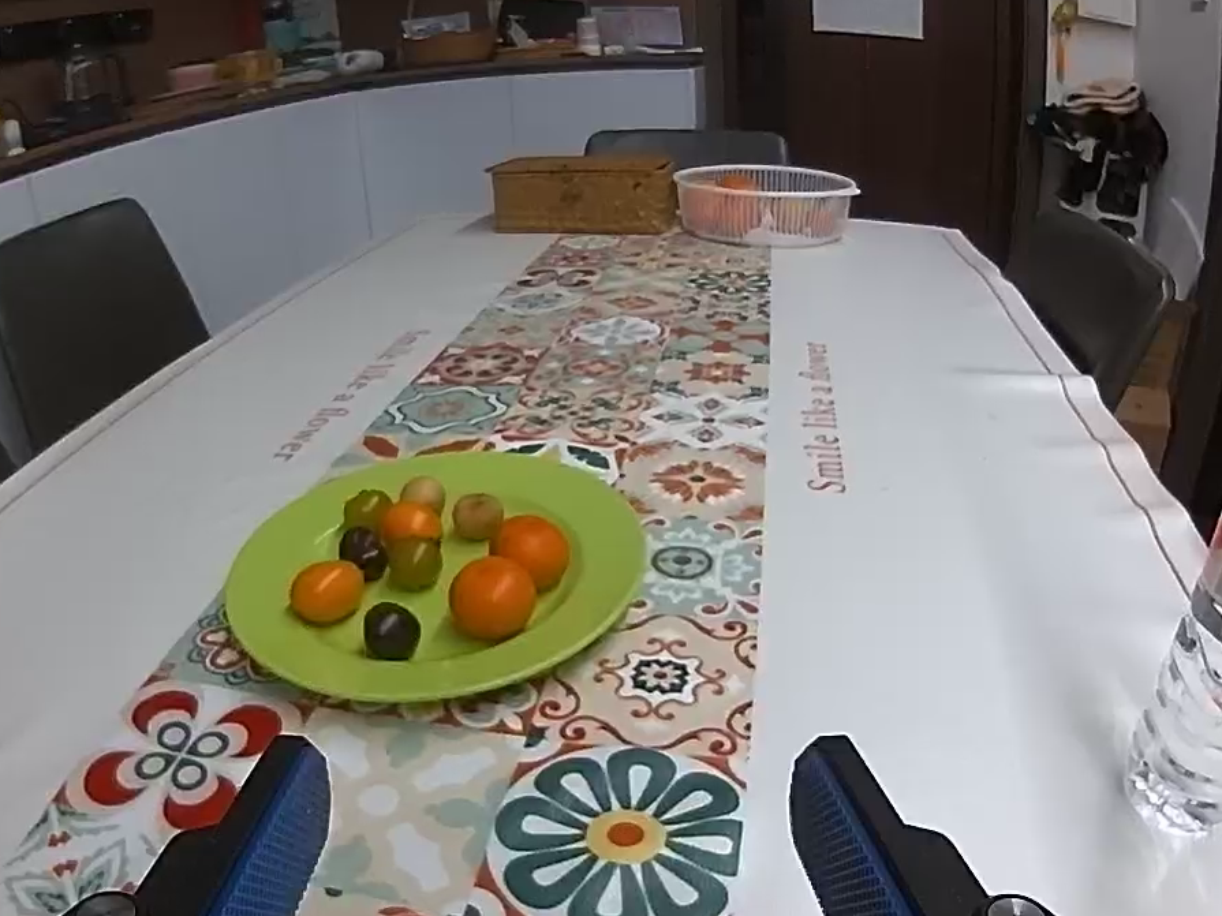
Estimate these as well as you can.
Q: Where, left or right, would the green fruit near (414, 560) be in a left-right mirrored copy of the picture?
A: Right.
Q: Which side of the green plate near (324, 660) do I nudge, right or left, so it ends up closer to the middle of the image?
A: Left.
